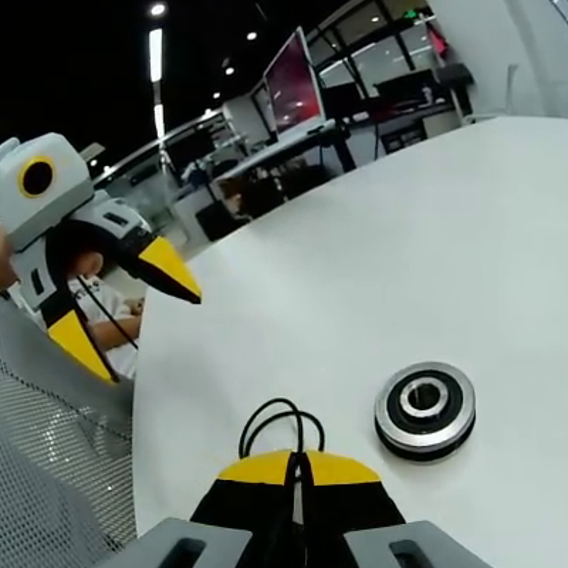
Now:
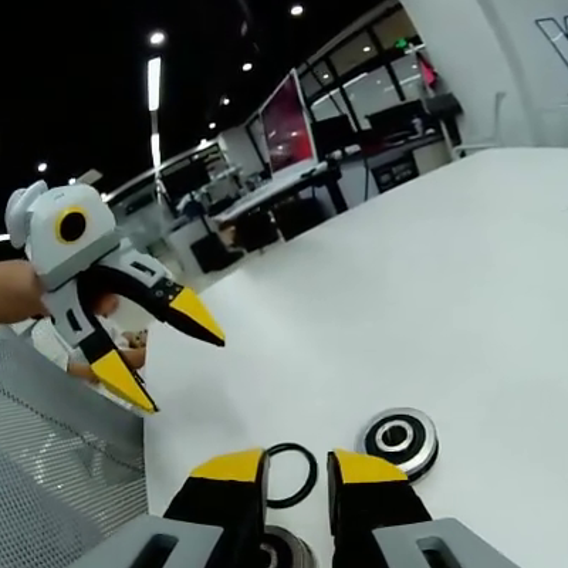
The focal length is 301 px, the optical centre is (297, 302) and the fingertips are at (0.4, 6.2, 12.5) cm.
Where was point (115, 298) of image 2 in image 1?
[94, 257]
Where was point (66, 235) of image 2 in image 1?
[30, 188]
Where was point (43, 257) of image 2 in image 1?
[8, 215]
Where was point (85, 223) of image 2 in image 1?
[52, 174]
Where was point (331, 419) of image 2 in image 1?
[342, 383]
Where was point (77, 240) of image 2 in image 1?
[43, 193]
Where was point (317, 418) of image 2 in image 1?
[327, 380]
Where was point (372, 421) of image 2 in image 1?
[394, 379]
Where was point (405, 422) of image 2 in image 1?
[437, 380]
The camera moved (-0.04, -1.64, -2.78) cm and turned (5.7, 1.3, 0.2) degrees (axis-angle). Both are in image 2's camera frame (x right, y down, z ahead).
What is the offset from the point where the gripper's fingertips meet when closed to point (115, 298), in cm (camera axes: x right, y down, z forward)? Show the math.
Same point in image 1: (94, 257)
Lens distortion: too large to triangulate
Depth ≈ 24.9 cm
Right of the camera ≈ -17.2 cm
Down from the camera ≈ -0.3 cm
From the fingertips = (right, down, depth) − fingertips = (-17.2, -0.3, 24.9) − (0.4, 6.2, 12.5) = (-17.6, -6.5, 12.4) cm
Would the fingertips close on that exact spot? no
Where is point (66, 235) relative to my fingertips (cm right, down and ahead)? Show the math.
Same point in image 1: (30, 188)
Lens distortion: too large to triangulate
Depth ≈ 16.4 cm
Right of the camera ≈ -16.4 cm
Down from the camera ≈ -4.8 cm
From the fingertips = (right, down, depth) − fingertips = (-16.4, -4.8, 16.4) − (0.4, 6.2, 12.5) = (-16.8, -11.0, 3.9) cm
Would the fingertips close on that exact spot? no
